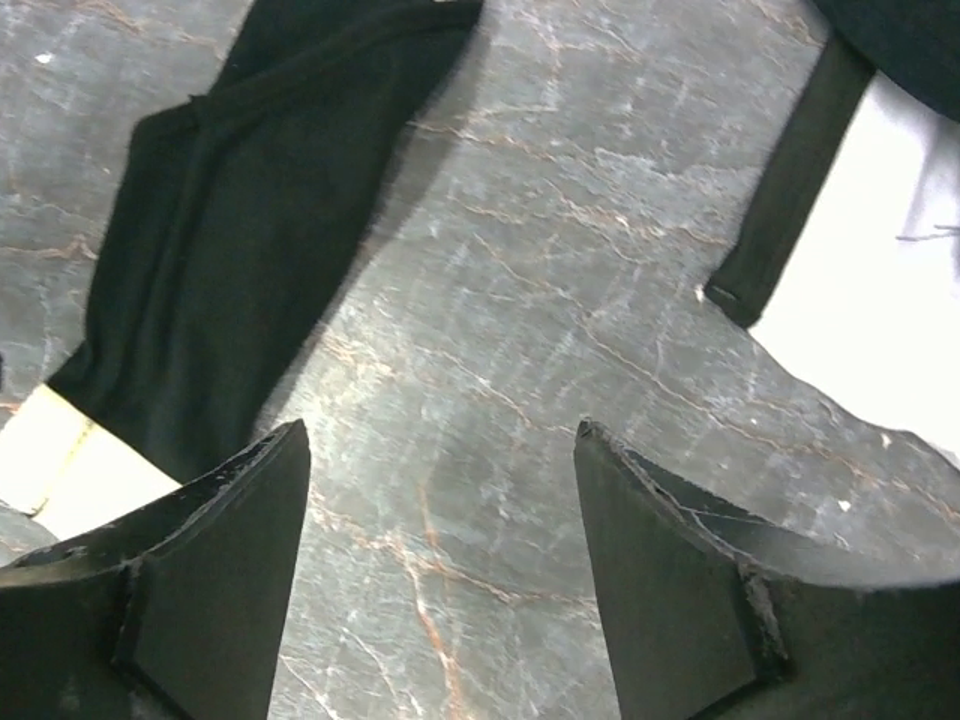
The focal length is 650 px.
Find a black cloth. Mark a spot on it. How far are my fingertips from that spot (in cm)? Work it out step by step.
Where the fingertips would meet: pixel (441, 435), depth ≈ 15.0 cm
Black cloth: pixel (251, 186), depth ≈ 22.5 cm
Ahead = object depth - fingertip depth = 22.5 - 15.0 = 7.5 cm
Right of the fingertips ≈ -6.7 cm
Down from the fingertips ≈ -7.8 cm
Distance = √(ahead² + right² + down²) = √(7.5² + (-6.7)² + (-7.8)²) = 12.7 cm
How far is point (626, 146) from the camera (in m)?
0.223
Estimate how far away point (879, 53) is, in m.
0.199
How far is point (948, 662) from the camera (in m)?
0.044
